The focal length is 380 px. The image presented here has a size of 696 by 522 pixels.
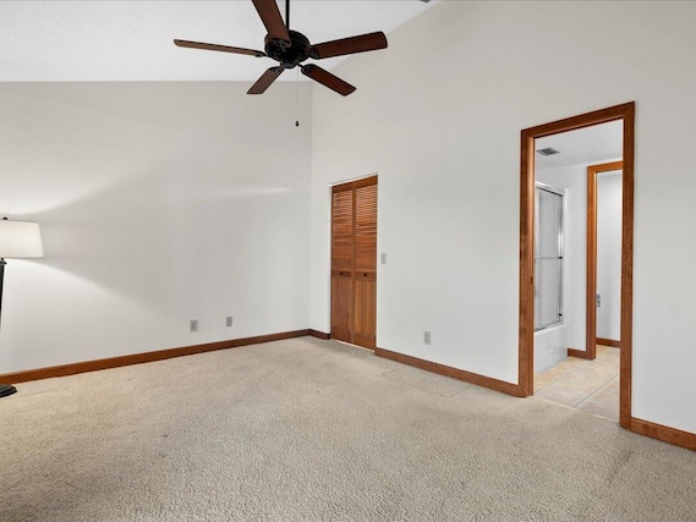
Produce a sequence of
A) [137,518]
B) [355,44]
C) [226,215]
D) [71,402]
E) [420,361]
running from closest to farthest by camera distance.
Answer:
1. [137,518]
2. [355,44]
3. [71,402]
4. [420,361]
5. [226,215]

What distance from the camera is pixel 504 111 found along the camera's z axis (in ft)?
10.4

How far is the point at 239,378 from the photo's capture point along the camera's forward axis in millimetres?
3598

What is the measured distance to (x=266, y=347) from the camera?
4.72 m

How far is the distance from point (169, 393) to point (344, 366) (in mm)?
1629

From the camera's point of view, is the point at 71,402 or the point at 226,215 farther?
the point at 226,215

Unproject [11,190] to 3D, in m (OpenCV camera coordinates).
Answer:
(-2.95, -0.62, 3.46)

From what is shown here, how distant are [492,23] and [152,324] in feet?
14.4

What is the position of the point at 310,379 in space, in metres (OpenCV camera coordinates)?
(-0.35, 1.09, 3.55)

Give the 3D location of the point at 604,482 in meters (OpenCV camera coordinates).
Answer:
(1.30, 1.12, 1.91)

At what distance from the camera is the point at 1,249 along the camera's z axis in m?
3.09

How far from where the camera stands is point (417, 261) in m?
3.92

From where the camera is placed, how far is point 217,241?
182 inches

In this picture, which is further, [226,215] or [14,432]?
[226,215]

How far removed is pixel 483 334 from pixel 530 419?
0.83 m

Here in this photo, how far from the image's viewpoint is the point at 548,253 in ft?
15.3

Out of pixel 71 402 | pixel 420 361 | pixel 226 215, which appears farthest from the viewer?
pixel 226 215

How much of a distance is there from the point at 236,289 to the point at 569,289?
408cm

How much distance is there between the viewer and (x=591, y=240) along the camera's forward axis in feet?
14.7

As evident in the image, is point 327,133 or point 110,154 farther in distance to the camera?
point 327,133

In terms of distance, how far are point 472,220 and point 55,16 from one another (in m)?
3.60

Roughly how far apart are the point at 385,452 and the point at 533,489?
778 mm

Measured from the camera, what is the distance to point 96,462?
2145 millimetres
